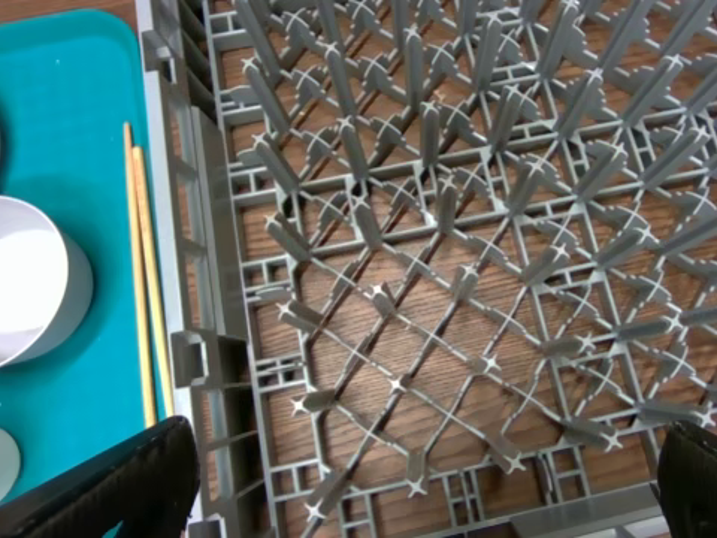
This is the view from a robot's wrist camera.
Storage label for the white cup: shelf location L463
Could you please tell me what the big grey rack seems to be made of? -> Grey plastic
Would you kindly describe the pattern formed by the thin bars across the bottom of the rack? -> The thin bars cross diagonally to form a diamond-shaped lattice.
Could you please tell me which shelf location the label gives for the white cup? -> L463
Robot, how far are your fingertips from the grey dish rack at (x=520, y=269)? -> approx. 268 mm
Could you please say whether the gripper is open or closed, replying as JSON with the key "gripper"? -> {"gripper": "open"}
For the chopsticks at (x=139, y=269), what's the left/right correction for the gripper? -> 216 mm left
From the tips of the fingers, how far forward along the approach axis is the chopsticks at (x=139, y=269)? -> approx. 253 mm
